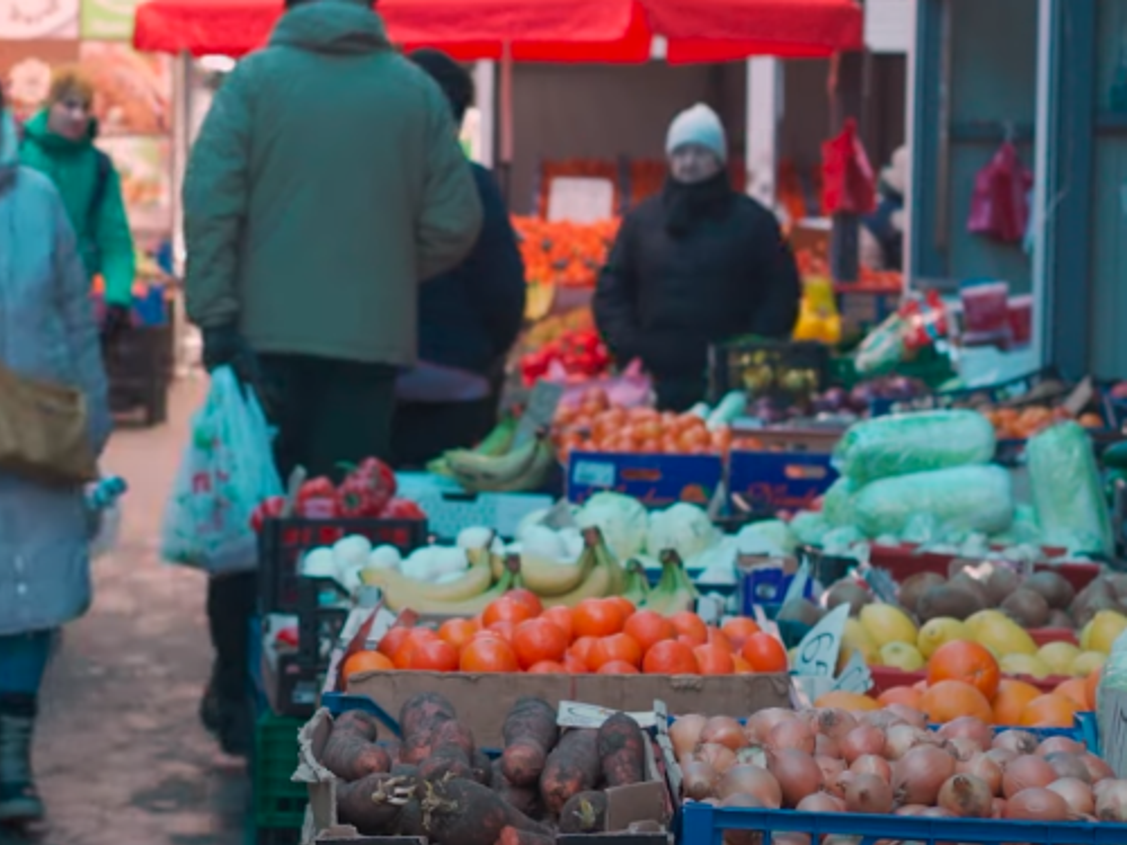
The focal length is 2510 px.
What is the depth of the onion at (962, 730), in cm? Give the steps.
Edge pixels: (942, 725), (992, 741)
True size ≈ 8.1 cm
Apparent size = √((992 - 942)² + (741 - 725)²) = 52 px
Depth = focal length × true size / apparent size = 2510 × 8.1 / 52 = 391.0 cm
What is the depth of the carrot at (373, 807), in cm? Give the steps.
Edge pixels: (337, 795), (415, 795)
True size ≈ 10.6 cm
Apparent size = 415 - 337 = 78 px
Depth = focal length × true size / apparent size = 2510 × 10.6 / 78 = 341.1 cm
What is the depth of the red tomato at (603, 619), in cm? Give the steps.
Edge pixels: (574, 611), (632, 610)
True size ≈ 11.0 cm
Apparent size = √((632 - 574)² + (611 - 610)²) = 58 px
Depth = focal length × true size / apparent size = 2510 × 11.0 / 58 = 476.0 cm
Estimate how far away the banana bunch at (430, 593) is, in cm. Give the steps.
Edge pixels: (366, 584), (501, 560)
True size ≈ 30.3 cm
Apparent size = √((501 - 366)² + (584 - 560)²) = 137 px
Depth = focal length × true size / apparent size = 2510 × 30.3 / 137 = 555.1 cm
